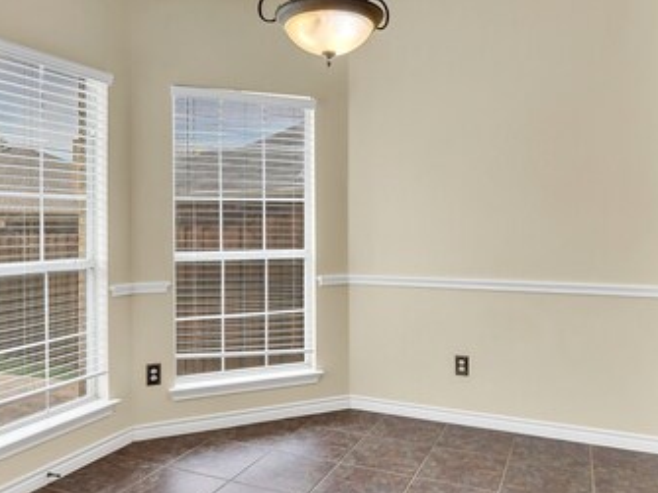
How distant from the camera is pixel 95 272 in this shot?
10.3 ft

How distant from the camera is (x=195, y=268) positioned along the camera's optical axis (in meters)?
3.48

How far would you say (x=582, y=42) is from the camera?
10.3 feet

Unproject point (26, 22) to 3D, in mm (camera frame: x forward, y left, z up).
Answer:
(2613, 1410, 1048)

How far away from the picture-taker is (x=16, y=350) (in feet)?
8.82

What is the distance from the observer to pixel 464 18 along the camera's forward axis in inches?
134

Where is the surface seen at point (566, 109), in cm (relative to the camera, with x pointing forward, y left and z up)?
(319, -137, 79)

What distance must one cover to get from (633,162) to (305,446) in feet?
7.93

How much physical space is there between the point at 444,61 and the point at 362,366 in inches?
80.8

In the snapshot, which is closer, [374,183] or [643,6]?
[643,6]

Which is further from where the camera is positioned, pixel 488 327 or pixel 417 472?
pixel 488 327

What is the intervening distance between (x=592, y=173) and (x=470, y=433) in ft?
5.52

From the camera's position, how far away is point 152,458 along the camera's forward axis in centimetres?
309

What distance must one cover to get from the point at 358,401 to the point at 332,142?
1748 mm

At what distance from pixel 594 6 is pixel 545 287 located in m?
1.61

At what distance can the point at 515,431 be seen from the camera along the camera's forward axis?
134 inches

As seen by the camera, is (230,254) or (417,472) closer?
(417,472)

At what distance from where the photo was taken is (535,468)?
2.93 metres

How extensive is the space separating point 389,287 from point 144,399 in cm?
166

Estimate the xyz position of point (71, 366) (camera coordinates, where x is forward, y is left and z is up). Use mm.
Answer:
(3015, 1357, -630)

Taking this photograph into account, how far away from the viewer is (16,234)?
266cm
